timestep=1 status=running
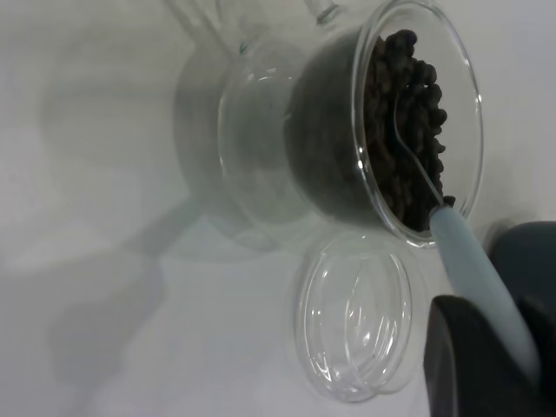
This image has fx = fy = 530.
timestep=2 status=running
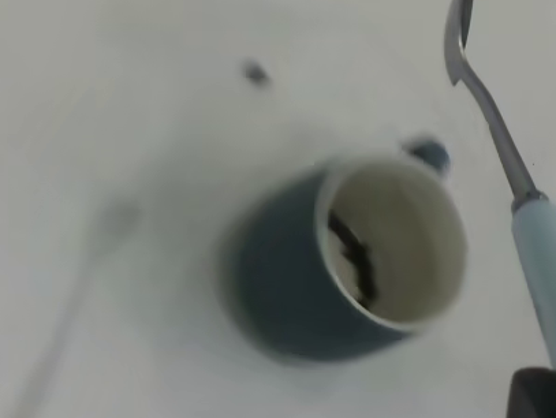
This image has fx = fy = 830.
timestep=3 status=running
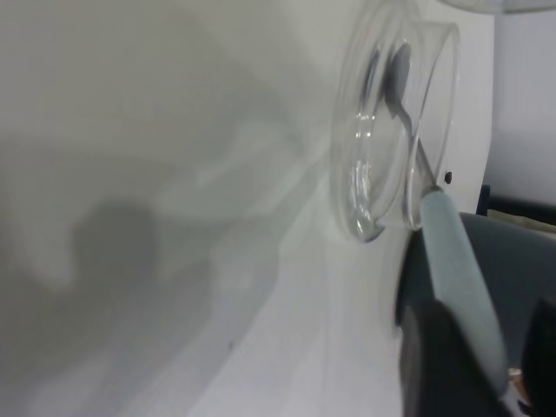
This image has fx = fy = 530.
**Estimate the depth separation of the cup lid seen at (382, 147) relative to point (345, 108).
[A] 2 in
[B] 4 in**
A

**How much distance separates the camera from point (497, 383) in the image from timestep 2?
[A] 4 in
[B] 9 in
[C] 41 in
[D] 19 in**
D

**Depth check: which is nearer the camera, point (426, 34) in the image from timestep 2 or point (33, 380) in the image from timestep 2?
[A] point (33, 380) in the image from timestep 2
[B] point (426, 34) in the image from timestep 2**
A

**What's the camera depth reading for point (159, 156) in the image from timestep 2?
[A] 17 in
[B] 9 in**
A

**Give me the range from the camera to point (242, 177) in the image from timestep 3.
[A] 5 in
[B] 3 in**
A

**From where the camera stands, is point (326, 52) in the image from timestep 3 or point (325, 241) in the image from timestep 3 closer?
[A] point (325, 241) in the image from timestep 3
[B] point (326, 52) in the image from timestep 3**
B

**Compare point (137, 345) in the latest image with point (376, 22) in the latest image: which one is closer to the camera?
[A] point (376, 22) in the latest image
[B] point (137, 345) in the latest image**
B

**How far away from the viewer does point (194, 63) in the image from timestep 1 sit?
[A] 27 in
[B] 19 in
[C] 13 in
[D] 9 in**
D

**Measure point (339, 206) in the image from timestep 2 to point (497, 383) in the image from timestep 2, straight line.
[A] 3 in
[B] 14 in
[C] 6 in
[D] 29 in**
C

